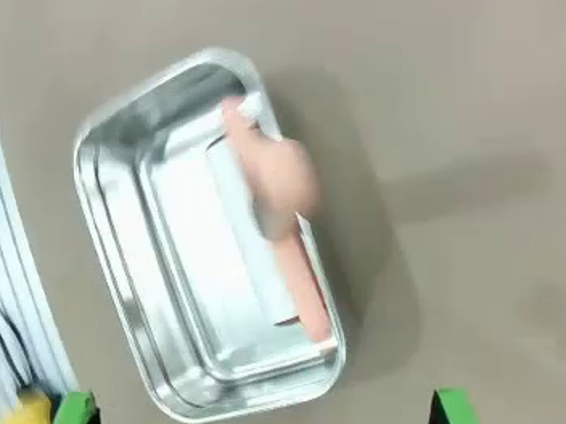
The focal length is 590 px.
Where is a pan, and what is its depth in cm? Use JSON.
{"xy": [201, 235], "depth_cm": 37.1}
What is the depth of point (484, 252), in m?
0.303
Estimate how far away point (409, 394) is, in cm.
33.0
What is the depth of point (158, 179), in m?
0.377
